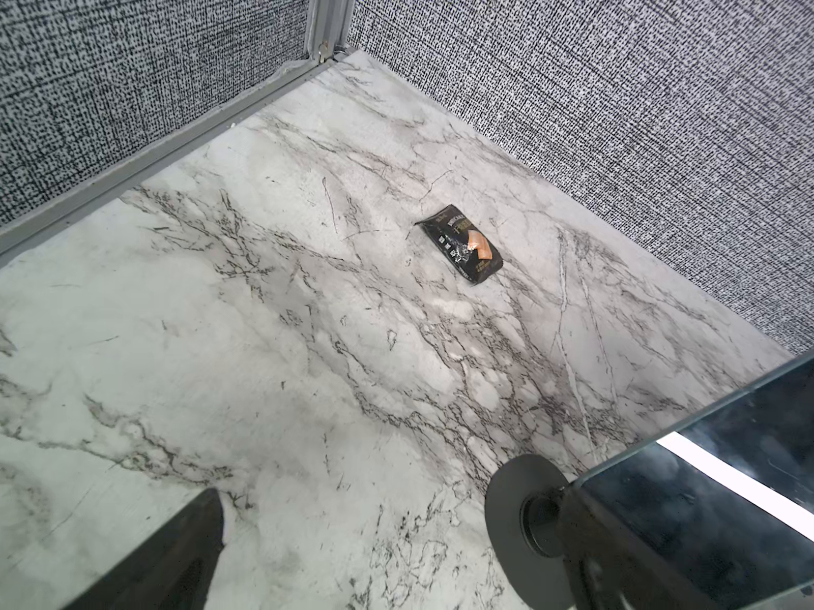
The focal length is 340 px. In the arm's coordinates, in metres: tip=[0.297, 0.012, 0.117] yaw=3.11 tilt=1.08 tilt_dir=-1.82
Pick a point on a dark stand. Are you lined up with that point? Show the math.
Dark stand: at (732, 475)
Where the gripper would land if lowered vertically: (311, 523)
Offset right in the image ≈ 0.167 m
Offset up in the image ≈ 0.014 m
Image right, in the arm's axes = (cos(yaw), sin(yaw)) = (cos(3.11), sin(3.11)) = (-1.000, 0.032)
Image up, in the arm's axes = (-sin(yaw), cos(yaw)) = (-0.032, -1.000)
Move = offset right · image right + offset up · image up = 0.167 · (-1.000, 0.032) + 0.014 · (-0.032, -1.000) = (-0.167, -0.009) m
Target = tip + move = (0.297, 0.012) + (-0.167, -0.009) = (0.130, 0.003) m
Distance to move = √((-0.167)² + (-0.009)²) = 0.167 m
Lined up (within 0.02 m)? 0.167 ≥ 0.02, so no
